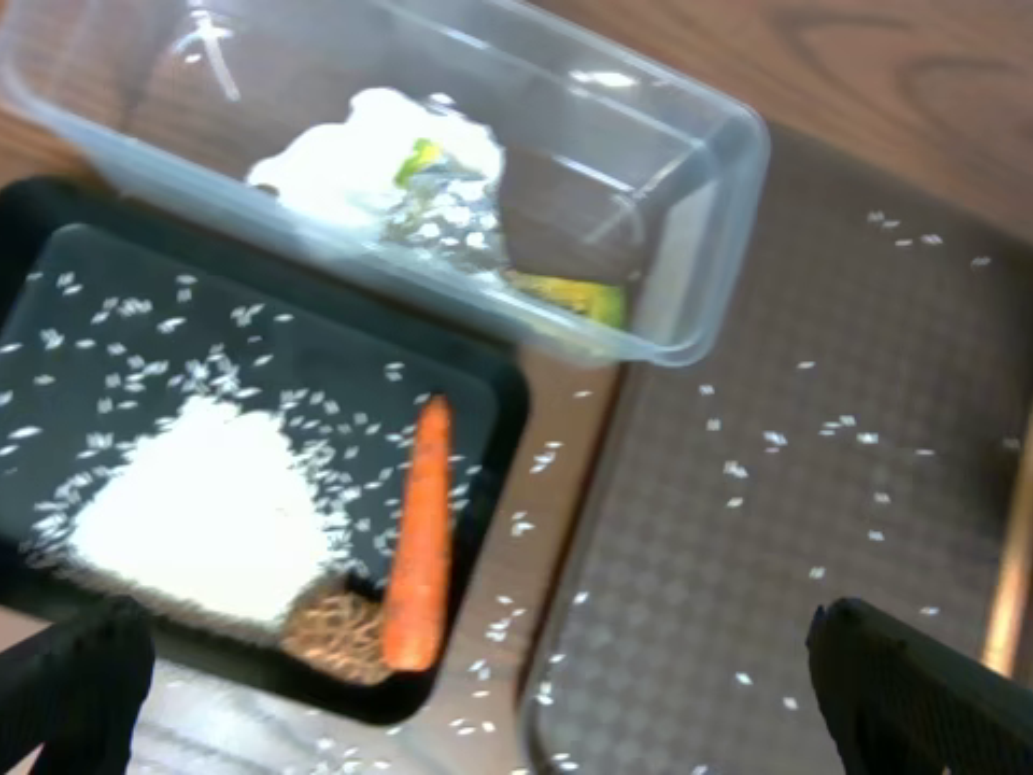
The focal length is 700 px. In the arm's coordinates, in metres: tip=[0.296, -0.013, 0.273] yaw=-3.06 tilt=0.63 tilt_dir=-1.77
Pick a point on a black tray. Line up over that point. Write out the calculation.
Black tray: at (59, 229)
Spot straight below the gripper: (380, 526)
Offset right in the image ≈ -0.166 m
Offset up in the image ≈ 0.149 m
Image right, in the arm's axes = (cos(yaw), sin(yaw)) = (cos(-3.06), sin(-3.06)) = (-0.997, -0.082)
Image up, in the arm's axes = (-sin(yaw), cos(yaw)) = (0.082, -0.997)
Move = offset right * image right + offset up * image up = -0.166 * (-0.997, -0.082) + 0.149 * (0.082, -0.997) = (0.178, -0.135) m
New position = tip + move = (0.296, -0.013) + (0.178, -0.135) = (0.474, -0.148) m
Length of the move = sqrt(0.178^2 + (-0.135)^2) = 0.223 m
Lined up to begin with (within 0.02 m)? 0.223 >= 0.02, so no
